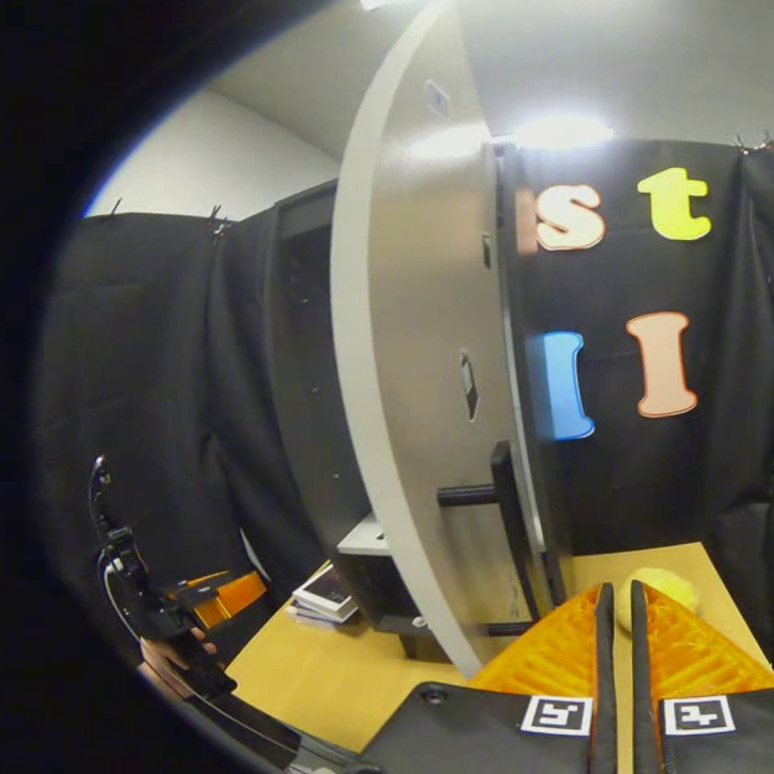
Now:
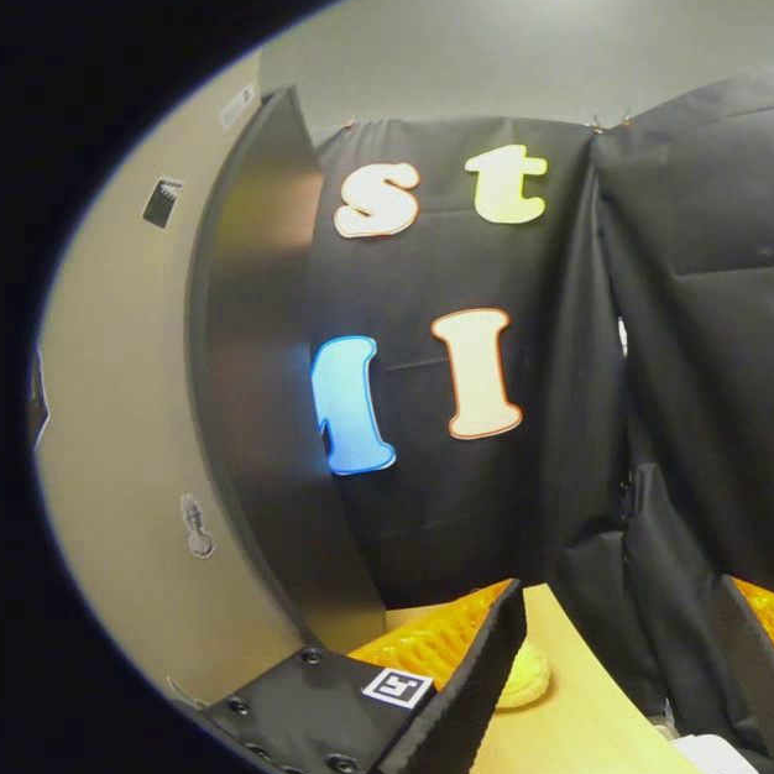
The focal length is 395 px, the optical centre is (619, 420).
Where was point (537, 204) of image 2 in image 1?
[704, 223]
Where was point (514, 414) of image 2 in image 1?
[691, 399]
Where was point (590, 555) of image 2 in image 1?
[739, 522]
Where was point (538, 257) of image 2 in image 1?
[709, 269]
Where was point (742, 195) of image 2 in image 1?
out of view
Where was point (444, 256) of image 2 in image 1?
[631, 267]
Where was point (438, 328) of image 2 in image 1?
[631, 327]
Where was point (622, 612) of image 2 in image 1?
[757, 574]
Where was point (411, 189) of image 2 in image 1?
[595, 209]
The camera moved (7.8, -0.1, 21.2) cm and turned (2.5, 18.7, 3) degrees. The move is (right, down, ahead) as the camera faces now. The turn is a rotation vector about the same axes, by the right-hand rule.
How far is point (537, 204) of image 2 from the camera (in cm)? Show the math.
In image 1: (704, 223)
Lens distortion: too large to triangulate
Depth ~ 84.4 cm
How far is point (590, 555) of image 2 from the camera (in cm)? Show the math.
In image 1: (739, 522)
Lens distortion: too large to triangulate
Depth ~ 95.2 cm
